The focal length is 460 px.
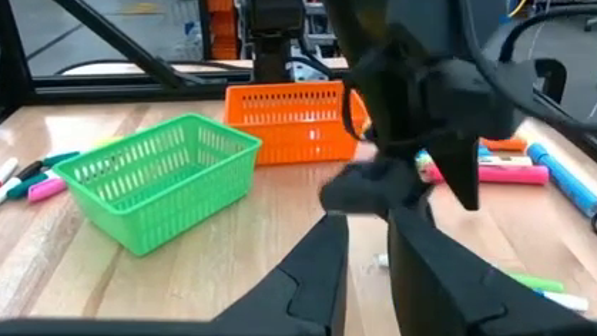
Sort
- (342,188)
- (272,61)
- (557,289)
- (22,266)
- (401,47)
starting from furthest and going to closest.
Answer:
(272,61)
(22,266)
(557,289)
(342,188)
(401,47)

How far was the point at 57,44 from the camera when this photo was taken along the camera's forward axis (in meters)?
3.309

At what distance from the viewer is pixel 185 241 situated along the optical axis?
40.2 cm

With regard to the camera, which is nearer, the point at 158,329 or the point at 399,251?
the point at 158,329

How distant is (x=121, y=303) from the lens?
1.134 ft

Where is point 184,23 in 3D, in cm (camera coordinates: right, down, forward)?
(-63.8, -81.3, 258.3)

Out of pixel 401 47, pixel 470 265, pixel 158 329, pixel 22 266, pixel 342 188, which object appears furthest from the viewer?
pixel 22 266

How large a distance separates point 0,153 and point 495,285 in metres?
0.610

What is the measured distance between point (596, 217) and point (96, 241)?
1.439ft

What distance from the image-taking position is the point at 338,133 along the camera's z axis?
19.16 inches

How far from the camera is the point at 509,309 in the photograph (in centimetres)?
6.1

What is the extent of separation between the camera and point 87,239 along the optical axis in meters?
0.409

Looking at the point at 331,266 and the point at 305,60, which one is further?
the point at 305,60

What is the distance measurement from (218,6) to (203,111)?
198.8 cm

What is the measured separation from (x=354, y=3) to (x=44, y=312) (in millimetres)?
301

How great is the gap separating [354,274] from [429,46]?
0.667ft

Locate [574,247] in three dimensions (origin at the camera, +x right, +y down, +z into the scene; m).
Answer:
(0.233, 0.066, 0.380)

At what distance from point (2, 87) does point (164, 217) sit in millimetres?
412

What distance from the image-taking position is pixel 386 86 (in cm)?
29.5

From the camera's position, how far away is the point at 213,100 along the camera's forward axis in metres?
0.668

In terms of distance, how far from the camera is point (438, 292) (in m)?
0.072

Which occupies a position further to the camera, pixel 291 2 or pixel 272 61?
pixel 272 61

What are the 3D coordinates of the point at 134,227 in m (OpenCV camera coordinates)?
(-0.125, 0.045, 0.360)
